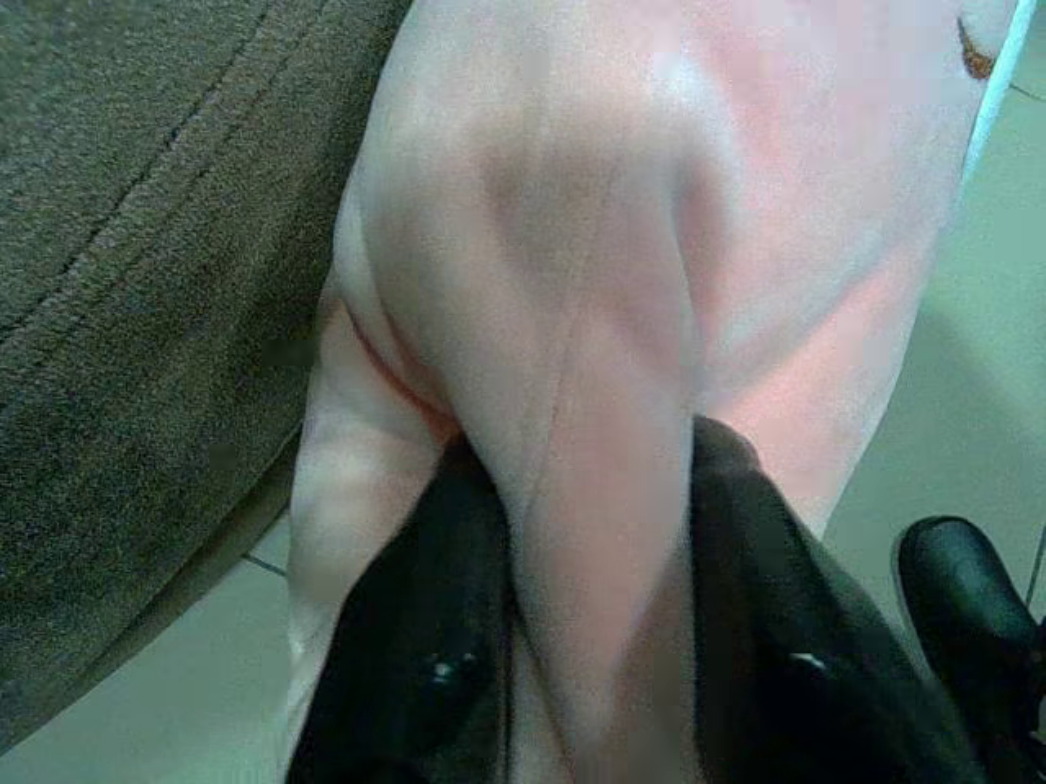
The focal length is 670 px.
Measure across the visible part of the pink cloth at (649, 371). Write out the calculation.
True size ≈ 9.9 cm
Edge pixels: (330, 273), (869, 439)
Apparent size = sqrt((869 - 330)^2 + (439 - 273)^2) = 564 px
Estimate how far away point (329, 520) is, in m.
0.11
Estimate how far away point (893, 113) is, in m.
0.11
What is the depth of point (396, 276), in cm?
8.9
